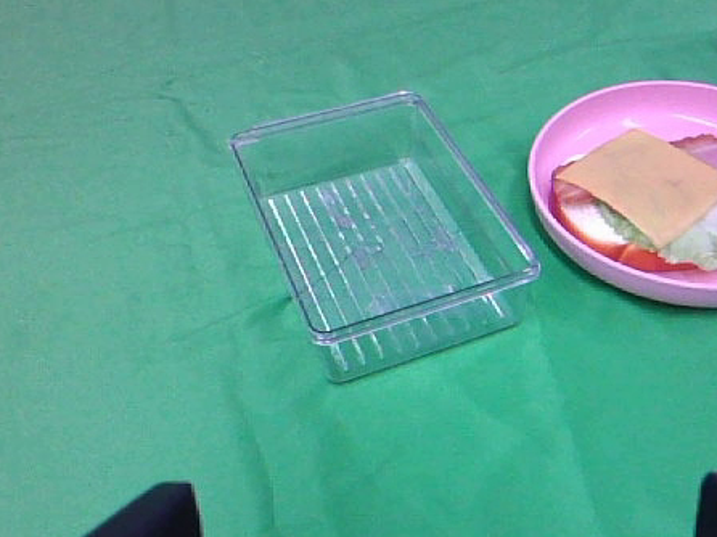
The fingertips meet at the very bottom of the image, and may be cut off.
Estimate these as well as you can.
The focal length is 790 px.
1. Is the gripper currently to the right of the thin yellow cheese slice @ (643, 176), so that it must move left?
no
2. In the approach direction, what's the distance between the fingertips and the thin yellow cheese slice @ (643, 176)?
16.0 in
